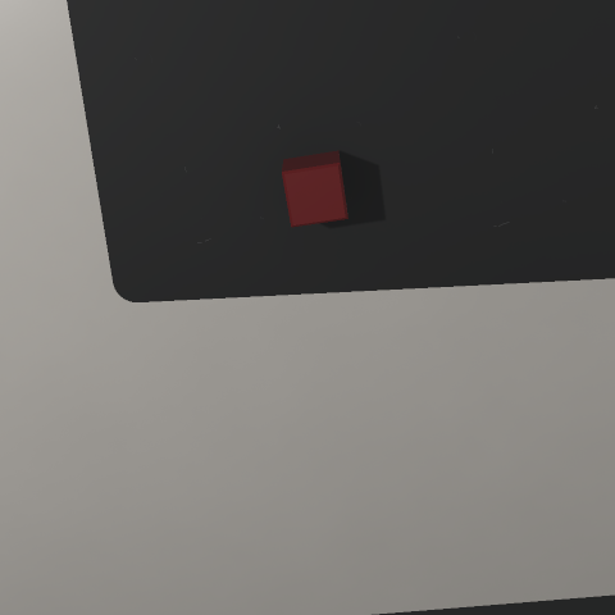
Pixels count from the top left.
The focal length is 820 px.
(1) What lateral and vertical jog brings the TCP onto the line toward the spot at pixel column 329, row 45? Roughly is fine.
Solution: 24 mm right and 43 mm up.
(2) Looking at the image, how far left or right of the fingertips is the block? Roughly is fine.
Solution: 17 mm right.
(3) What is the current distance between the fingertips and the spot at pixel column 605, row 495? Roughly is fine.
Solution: 417 mm.
